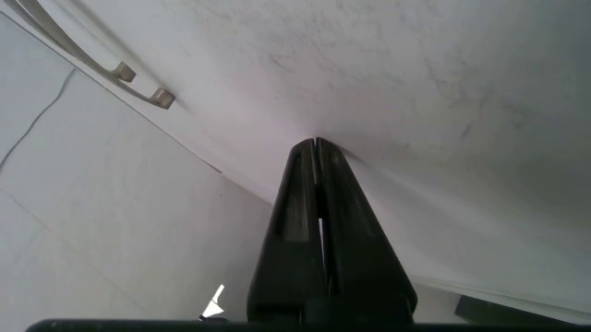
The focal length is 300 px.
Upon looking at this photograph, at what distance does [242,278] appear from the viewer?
85.4 centimetres

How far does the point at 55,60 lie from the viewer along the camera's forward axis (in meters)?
1.131

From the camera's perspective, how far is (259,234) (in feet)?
2.861

